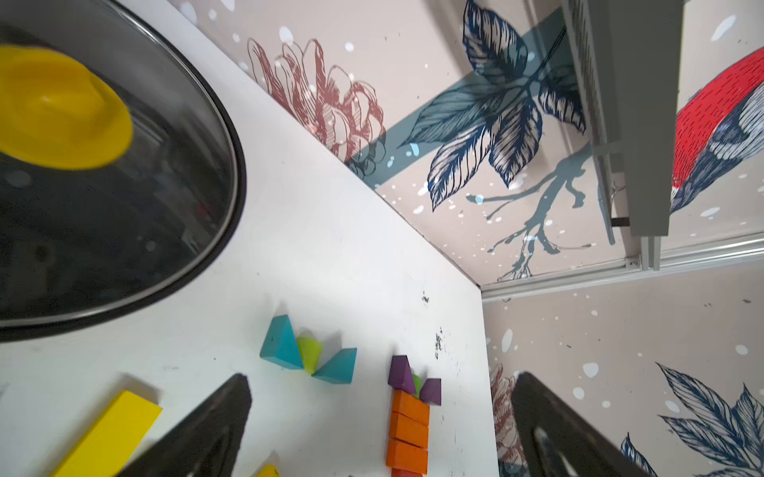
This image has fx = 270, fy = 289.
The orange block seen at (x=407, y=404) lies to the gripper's right.
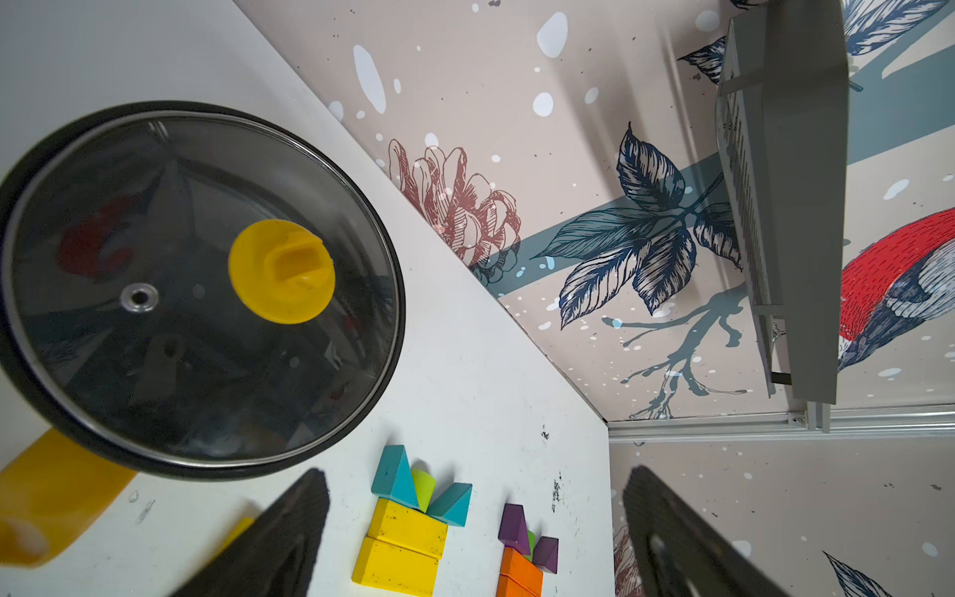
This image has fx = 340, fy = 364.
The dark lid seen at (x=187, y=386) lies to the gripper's left.
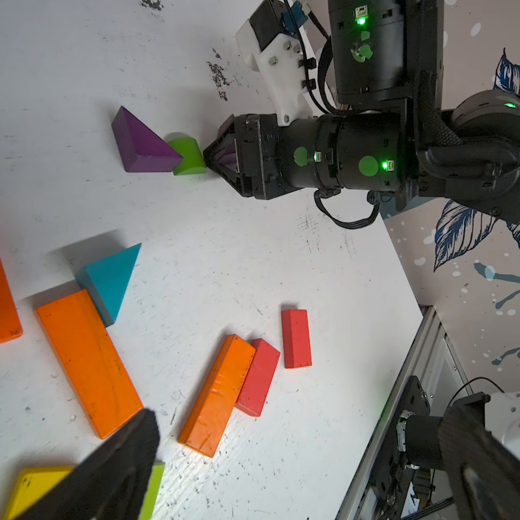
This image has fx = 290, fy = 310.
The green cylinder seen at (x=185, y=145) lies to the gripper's left.
